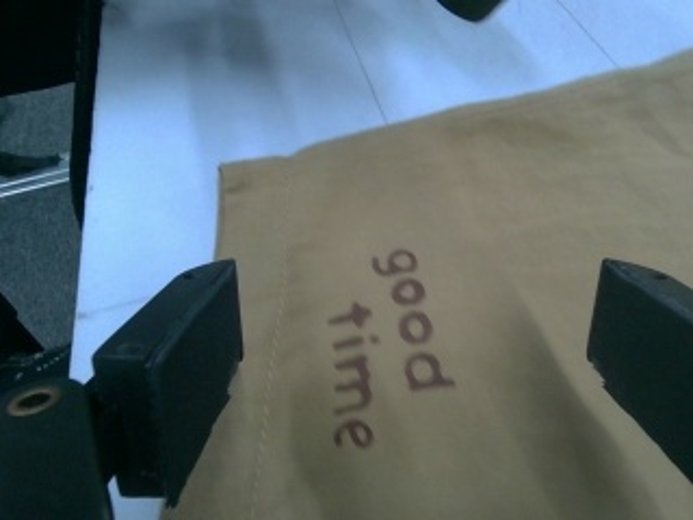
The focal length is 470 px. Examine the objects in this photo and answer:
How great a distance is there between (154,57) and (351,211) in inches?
4.80

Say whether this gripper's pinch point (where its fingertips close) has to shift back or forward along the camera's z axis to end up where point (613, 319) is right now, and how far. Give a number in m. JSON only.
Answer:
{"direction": "back", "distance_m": 0.026}

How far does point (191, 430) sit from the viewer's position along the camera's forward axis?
0.251ft

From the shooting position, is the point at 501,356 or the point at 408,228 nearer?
the point at 501,356

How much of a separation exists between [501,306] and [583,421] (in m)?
0.034

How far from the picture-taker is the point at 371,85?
0.596 ft

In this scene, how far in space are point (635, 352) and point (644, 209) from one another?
77 mm

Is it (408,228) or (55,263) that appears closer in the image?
(408,228)

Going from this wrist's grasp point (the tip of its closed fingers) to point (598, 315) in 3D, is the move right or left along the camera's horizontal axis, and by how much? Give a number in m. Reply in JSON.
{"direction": "right", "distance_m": 0.035}

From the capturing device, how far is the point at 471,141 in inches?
6.25

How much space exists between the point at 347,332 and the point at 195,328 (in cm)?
5.6

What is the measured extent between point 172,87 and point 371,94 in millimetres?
80

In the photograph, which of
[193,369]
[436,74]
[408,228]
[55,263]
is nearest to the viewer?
[193,369]

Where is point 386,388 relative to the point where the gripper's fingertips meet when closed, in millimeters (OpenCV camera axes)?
(-5, 26, 6)

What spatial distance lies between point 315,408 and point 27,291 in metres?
1.013

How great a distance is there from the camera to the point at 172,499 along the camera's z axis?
0.071 m

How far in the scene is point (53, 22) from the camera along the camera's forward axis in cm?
94.9

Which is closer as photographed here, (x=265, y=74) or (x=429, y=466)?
(x=429, y=466)

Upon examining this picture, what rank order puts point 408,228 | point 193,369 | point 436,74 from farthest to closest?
point 436,74 > point 408,228 > point 193,369

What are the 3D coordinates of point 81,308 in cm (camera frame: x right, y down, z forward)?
(-7.7, 1.4, 14.2)

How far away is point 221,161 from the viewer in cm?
16.8

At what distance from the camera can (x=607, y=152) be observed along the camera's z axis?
15.1 cm

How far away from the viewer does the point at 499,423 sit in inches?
4.35

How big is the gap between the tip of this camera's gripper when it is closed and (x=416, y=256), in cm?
2.8

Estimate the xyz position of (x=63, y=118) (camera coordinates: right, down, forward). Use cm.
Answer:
(-68.6, -34.6, 117.7)

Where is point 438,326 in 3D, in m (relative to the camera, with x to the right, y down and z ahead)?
(0.025, 0.018, 0.125)

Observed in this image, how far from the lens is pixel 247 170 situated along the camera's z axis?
163mm
